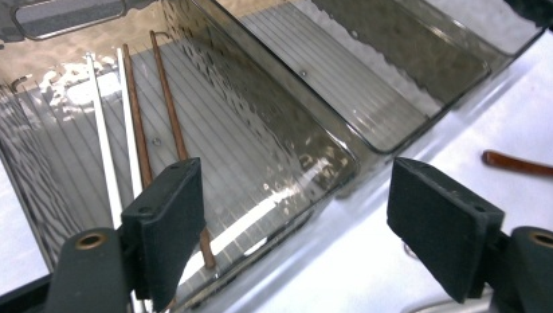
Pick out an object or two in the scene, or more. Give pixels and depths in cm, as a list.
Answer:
- chopsticks (133,139): 23.3 cm

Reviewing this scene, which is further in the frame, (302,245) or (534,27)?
(534,27)

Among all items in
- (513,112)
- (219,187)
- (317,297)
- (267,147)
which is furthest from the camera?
(513,112)

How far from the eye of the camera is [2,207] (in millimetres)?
198

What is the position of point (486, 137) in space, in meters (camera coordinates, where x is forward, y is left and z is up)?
(0.307, -0.222, 0.020)

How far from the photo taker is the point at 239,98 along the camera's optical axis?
252mm

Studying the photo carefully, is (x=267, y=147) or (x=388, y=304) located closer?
(x=388, y=304)

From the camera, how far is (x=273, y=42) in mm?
330

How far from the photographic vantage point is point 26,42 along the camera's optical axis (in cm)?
24.1

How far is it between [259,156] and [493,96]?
0.296 metres

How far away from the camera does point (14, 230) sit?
0.628 feet

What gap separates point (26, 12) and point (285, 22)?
0.817 feet

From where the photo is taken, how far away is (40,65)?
258mm

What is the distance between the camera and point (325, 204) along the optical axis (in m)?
0.167

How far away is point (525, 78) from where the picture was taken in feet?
1.221

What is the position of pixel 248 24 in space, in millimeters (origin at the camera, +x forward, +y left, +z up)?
(341, 32, 154)

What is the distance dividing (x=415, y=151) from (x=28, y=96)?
35.2 cm

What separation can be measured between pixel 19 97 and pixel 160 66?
0.118 meters
